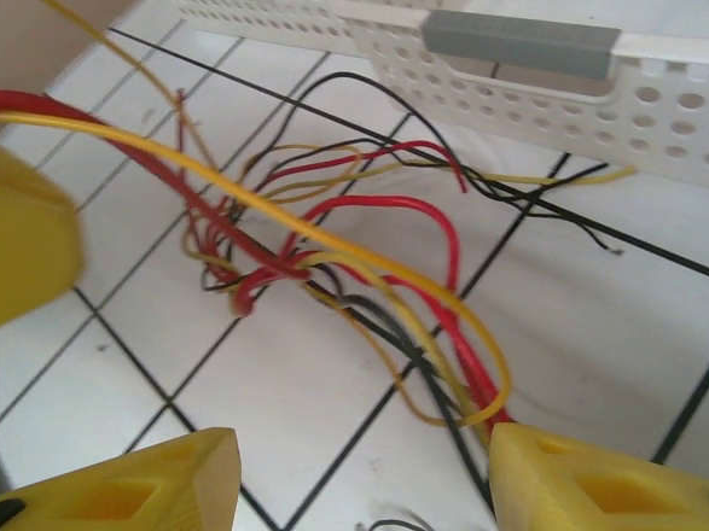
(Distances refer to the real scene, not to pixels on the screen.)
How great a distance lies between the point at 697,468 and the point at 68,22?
26.88 inches

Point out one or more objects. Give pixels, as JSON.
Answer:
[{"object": "cables", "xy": [319, 264]}]

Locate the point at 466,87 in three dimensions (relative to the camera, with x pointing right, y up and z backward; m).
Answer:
(0.057, 0.090, -0.241)

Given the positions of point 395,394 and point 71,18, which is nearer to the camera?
point 395,394

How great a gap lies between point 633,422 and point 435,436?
0.078 m

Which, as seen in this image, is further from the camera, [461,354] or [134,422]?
[134,422]

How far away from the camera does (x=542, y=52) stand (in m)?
0.182

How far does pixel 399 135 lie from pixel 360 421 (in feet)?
0.565

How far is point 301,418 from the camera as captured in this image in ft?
0.757

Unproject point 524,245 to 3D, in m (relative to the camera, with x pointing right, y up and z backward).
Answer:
(0.083, 0.010, -0.233)

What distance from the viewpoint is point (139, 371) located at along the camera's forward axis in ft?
0.919

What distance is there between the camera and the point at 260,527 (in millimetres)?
213

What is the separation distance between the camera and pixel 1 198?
74 millimetres

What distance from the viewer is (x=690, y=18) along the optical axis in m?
0.257

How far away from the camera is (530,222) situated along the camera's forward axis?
23.7 cm

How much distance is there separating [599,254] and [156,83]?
38.0 cm

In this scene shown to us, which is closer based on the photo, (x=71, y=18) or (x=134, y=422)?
(x=134, y=422)

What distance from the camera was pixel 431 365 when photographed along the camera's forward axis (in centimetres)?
22.1
